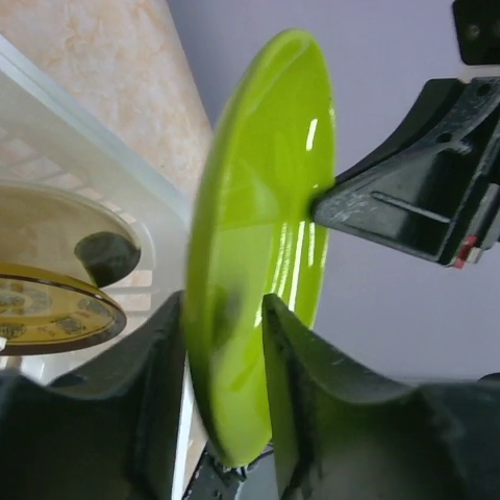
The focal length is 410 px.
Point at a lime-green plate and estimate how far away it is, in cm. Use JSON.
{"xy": [257, 245], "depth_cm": 17.8}
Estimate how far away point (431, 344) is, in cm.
82.1
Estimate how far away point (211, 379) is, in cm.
11.1
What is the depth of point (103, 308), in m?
0.258
